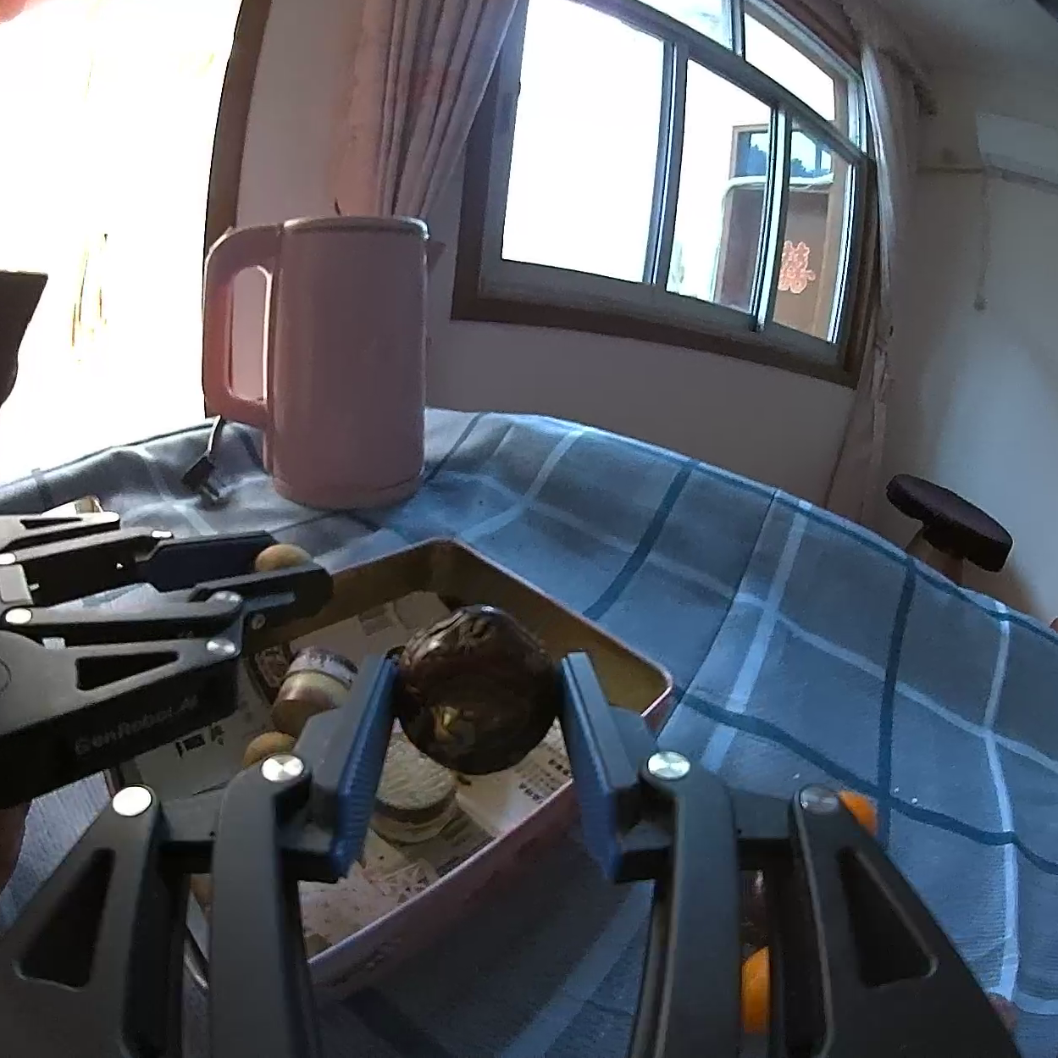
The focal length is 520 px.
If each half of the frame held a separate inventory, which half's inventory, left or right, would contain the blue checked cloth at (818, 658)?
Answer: right
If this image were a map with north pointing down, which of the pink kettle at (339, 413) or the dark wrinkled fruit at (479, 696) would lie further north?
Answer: the dark wrinkled fruit
